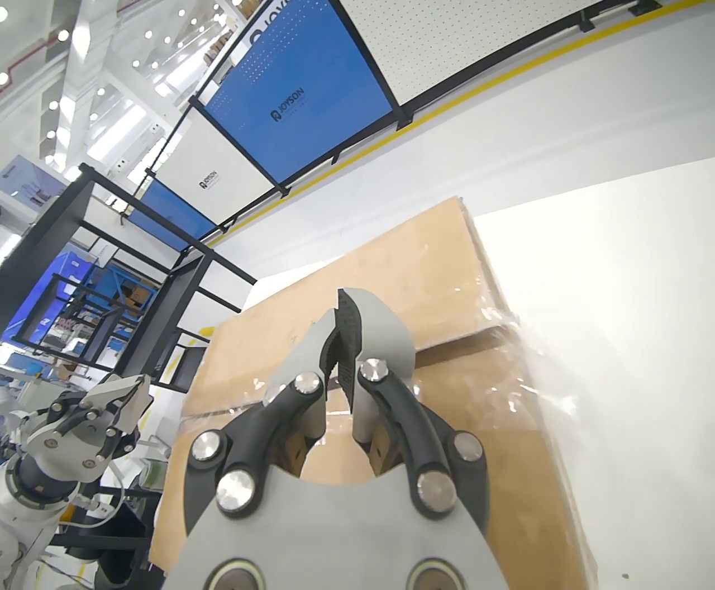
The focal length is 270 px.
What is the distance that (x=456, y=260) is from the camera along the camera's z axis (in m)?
0.17

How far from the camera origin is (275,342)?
240mm

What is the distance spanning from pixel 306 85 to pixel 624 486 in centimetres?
248.8

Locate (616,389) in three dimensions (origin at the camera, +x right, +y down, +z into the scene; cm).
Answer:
(22.7, 7.9, 21.0)

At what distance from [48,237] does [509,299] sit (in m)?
0.93

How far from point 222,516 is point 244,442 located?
0.052 ft

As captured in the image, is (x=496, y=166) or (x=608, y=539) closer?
(x=608, y=539)

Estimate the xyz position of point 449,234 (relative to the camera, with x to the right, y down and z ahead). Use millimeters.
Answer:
(70, -40, 182)

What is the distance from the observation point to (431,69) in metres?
1.71

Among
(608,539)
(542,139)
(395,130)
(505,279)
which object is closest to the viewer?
(608,539)

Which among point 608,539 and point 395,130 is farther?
point 395,130

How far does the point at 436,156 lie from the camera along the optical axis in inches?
64.77

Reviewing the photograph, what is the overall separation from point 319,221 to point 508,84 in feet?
5.03

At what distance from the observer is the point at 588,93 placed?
1.16 meters

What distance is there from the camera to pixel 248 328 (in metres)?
0.28

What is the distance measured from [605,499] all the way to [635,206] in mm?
288

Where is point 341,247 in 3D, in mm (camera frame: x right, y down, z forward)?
(-40, -298, 1780)

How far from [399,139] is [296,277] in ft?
6.22

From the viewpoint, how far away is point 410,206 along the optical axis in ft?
5.13

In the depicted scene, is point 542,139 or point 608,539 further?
point 542,139

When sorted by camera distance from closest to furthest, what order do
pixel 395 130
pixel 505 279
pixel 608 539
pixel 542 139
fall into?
pixel 608 539 < pixel 505 279 < pixel 542 139 < pixel 395 130

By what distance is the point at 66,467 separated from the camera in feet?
0.79

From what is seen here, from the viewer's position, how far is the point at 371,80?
1.84 meters
